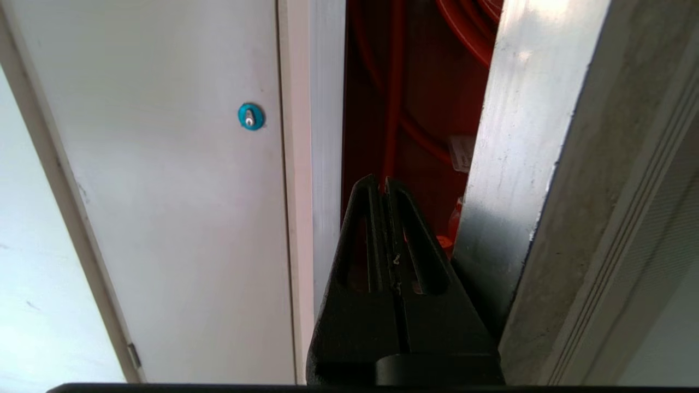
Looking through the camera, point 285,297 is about 84.8cm away.
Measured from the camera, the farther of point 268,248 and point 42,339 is point 42,339.
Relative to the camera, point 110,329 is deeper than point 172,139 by 28.5cm.
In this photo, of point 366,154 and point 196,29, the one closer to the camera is point 366,154.
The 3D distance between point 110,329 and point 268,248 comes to 60.0cm.
